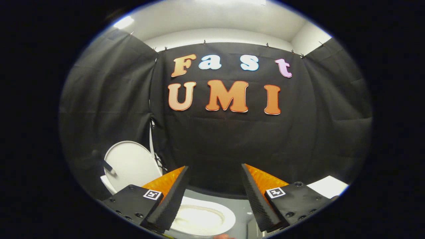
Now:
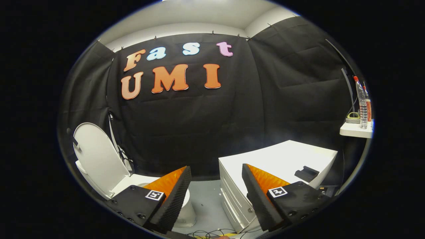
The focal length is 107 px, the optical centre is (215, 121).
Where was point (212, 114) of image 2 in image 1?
[268, 141]
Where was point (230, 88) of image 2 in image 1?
[289, 116]
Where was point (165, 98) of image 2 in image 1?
[220, 118]
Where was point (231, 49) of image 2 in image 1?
[290, 69]
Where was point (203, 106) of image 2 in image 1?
[260, 132]
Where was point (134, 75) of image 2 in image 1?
[185, 84]
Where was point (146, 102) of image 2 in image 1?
[197, 118]
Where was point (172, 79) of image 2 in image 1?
[230, 97]
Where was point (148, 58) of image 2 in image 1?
[200, 66]
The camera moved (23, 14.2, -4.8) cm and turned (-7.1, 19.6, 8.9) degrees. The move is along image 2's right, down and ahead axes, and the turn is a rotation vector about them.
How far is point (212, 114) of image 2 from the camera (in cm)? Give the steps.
In image 1: (268, 141)
Lens distortion: too large to triangulate
Depth ≈ 119.9 cm
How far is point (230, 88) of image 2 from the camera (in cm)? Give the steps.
In image 1: (289, 116)
Lens distortion: too large to triangulate
Depth ≈ 117.8 cm
